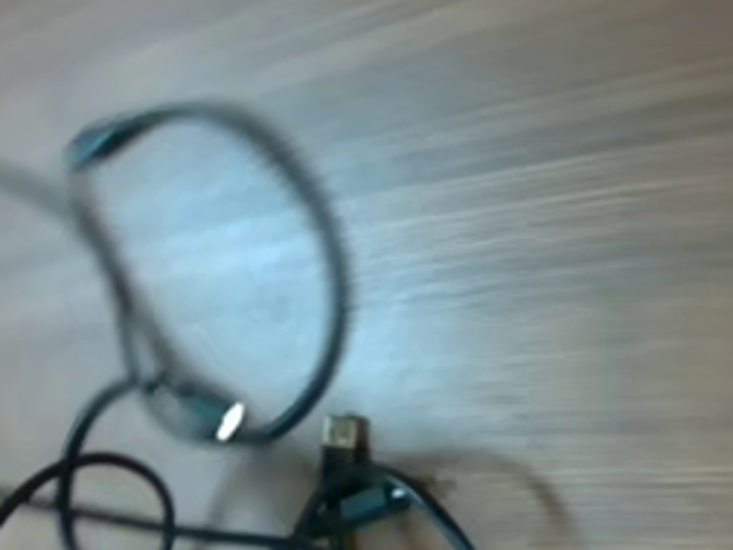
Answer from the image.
distance pixel (15, 405) to pixel (397, 225) (metres): 0.249
depth at pixel (397, 225) (metres): 0.378
more distant: pixel (15, 405) or pixel (341, 190): pixel (15, 405)
more distant of pixel (27, 307) / pixel (574, 446): pixel (27, 307)
